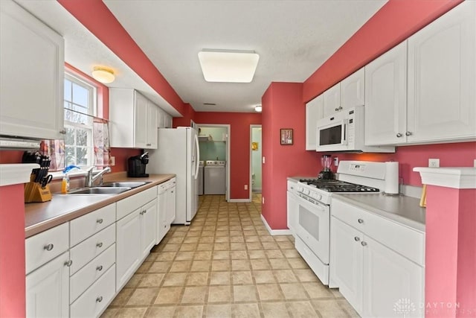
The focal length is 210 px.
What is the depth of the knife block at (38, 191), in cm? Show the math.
Opposite edges: (24, 193), (51, 194)
Physical span ≈ 19.1 cm
Span in the image = √((51 − 24)² + (194 − 193)²) = 27 px
Distance = focal length × physical span ÷ span in the image = 210 × 19.1 ÷ 27 = 148.6 cm
